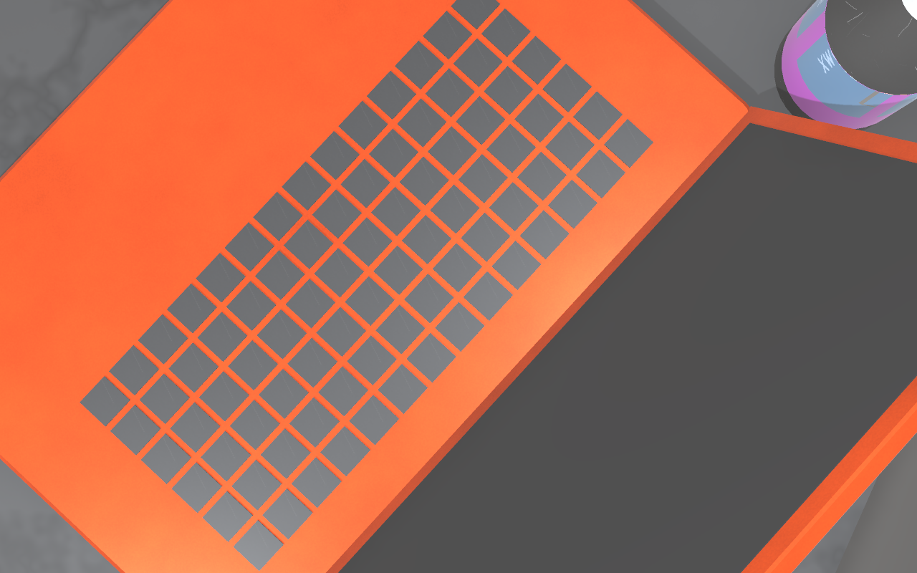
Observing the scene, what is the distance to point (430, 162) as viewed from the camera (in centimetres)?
61.8

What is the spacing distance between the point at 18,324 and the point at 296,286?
0.418ft

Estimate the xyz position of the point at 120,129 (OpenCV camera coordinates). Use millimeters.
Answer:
(-155, -72, 620)

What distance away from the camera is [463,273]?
2.014 ft

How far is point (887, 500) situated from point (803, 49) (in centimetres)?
20.0

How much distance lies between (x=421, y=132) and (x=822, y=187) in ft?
0.60

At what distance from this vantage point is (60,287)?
0.61 metres

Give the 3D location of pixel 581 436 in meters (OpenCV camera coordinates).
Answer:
(0.049, 0.059, 0.536)

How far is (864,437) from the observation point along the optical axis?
0.43 metres

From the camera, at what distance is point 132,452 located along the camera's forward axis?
608 mm

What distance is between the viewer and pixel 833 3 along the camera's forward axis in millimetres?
535

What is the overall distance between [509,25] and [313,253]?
138mm

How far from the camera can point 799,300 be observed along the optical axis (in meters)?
0.50

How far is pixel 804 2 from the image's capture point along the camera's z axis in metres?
0.64

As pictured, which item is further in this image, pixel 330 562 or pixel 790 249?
pixel 330 562

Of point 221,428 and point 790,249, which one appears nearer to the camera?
point 790,249
